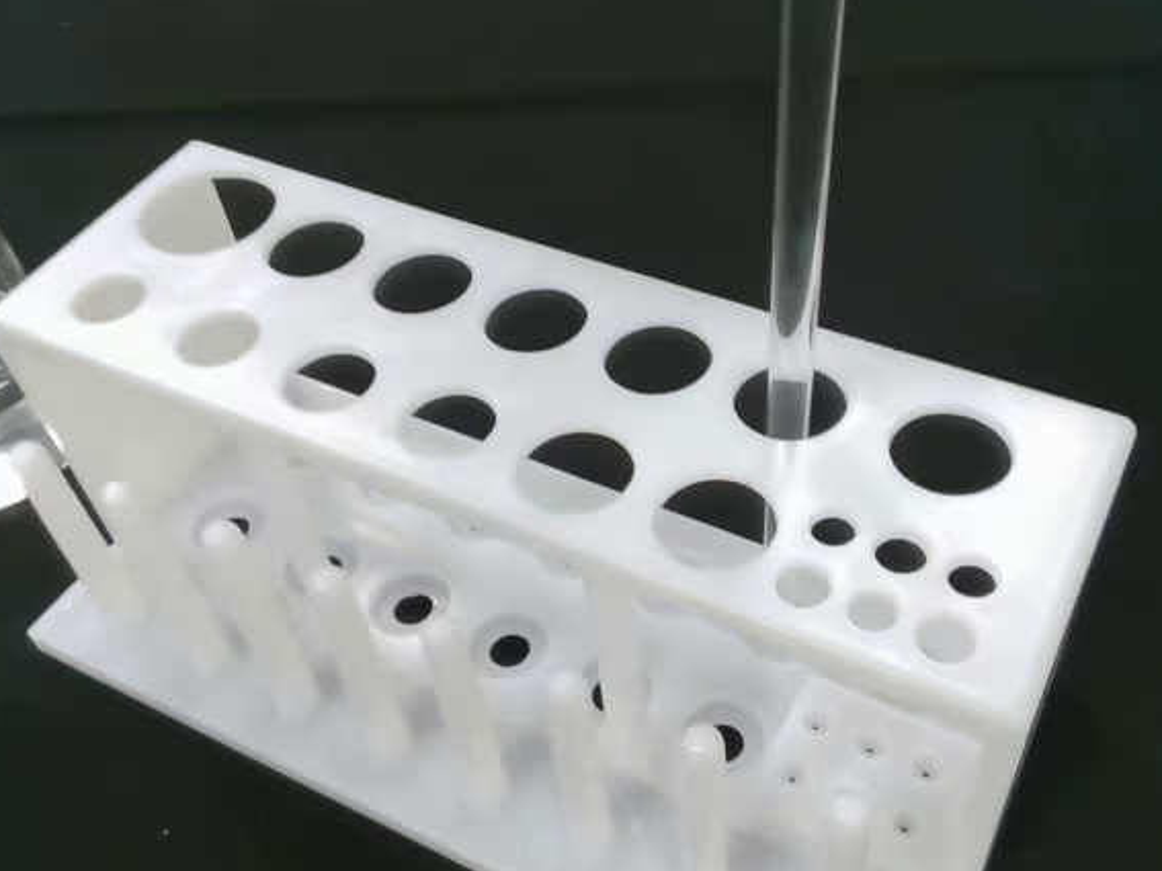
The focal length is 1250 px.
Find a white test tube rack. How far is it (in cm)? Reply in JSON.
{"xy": [591, 550], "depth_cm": 21.7}
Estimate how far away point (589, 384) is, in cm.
24.5
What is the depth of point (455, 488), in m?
0.23
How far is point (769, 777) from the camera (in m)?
0.27
